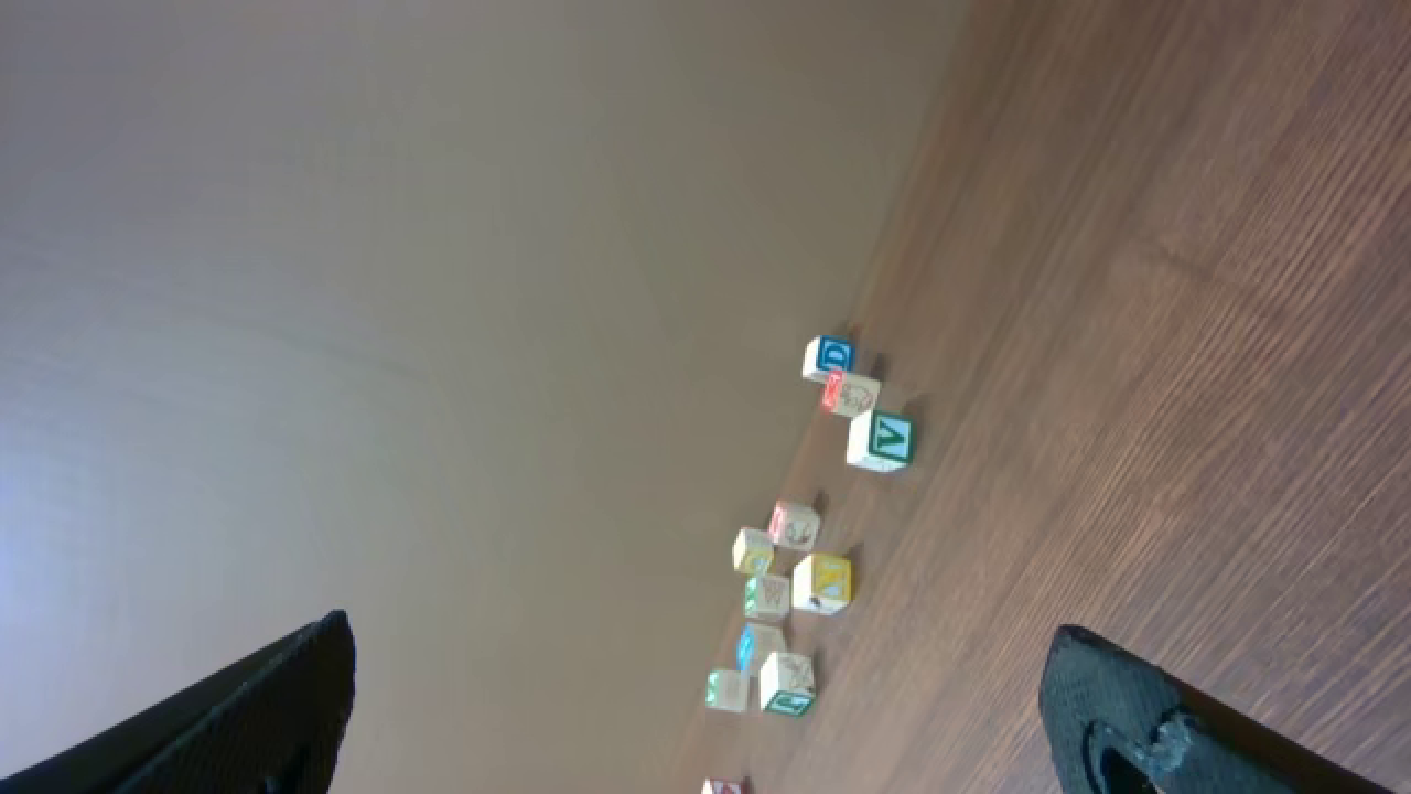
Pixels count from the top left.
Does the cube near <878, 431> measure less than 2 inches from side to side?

yes

